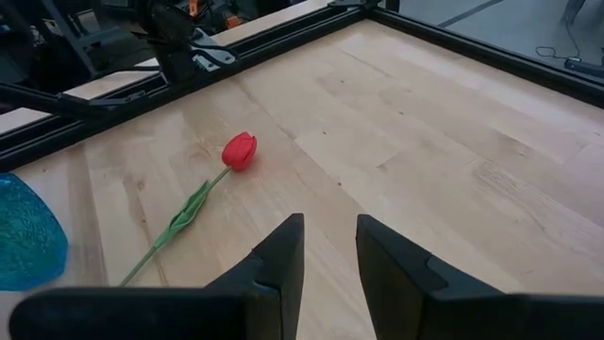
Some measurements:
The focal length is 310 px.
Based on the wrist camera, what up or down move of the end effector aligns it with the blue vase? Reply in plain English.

The up/down move of the end effector in its own frame that lines it up with the blue vase is 8.8cm down.

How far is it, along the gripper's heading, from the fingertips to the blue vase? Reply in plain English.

For the fingertips to be even with the blue vase, the arm must advance 12.3cm.

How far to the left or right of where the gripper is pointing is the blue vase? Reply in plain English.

The lateral move that lines the hand up with the blue vase is 24.8cm left.

